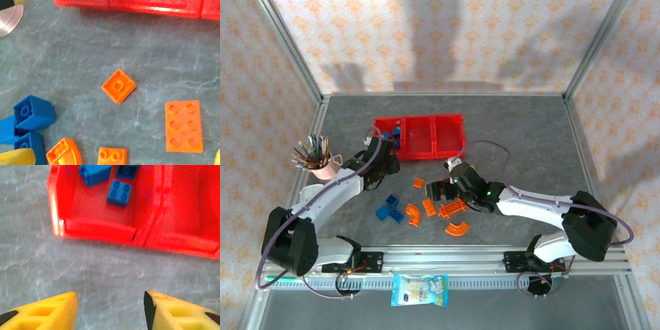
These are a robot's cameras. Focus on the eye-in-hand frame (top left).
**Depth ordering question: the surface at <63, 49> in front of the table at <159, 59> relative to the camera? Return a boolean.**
false

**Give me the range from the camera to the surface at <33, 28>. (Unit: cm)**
The depth is 37.8cm.

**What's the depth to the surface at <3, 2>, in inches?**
Roughly 6.0in from the viewpoint.

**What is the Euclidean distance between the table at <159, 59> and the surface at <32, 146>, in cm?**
roughly 19.7cm

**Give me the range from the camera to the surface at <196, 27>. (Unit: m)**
The depth is 0.213m.

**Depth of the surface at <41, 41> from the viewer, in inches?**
Looks like 13.8in.

